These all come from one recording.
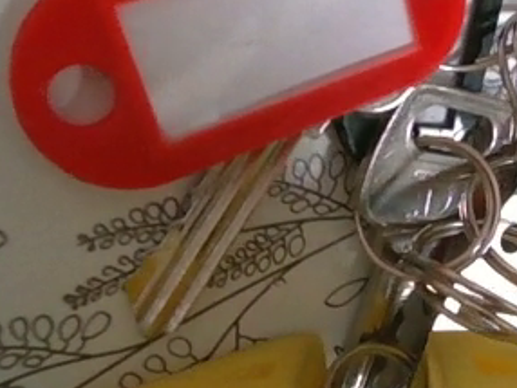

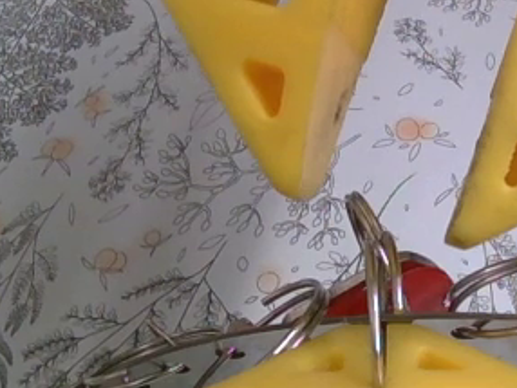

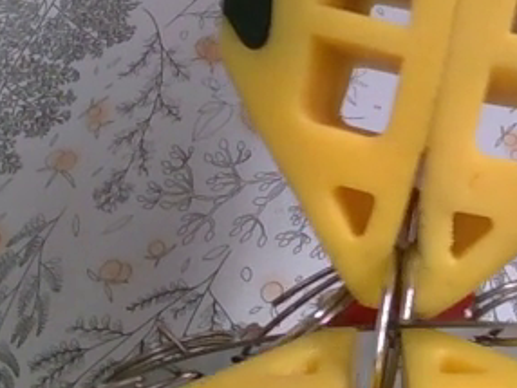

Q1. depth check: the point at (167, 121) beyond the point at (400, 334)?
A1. yes

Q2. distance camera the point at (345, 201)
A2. 8.7 cm

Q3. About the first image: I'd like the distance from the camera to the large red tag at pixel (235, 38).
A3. 7.3 cm

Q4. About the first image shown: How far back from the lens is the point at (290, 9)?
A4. 7.4 cm

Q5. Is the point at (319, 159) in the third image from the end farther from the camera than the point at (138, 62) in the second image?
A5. no

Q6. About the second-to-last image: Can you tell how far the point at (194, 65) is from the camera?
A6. 36.1 cm

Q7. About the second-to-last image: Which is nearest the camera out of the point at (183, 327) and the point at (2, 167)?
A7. the point at (183, 327)

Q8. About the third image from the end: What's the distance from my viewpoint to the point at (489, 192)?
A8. 9.1 cm

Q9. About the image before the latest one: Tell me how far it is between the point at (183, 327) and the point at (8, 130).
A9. 14.2 cm

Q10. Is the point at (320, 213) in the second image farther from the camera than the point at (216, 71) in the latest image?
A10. no

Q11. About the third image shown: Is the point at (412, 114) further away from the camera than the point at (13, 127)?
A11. no

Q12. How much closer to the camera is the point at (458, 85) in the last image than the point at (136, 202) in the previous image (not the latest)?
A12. 24.6 cm

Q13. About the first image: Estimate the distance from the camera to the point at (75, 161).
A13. 7.3 cm

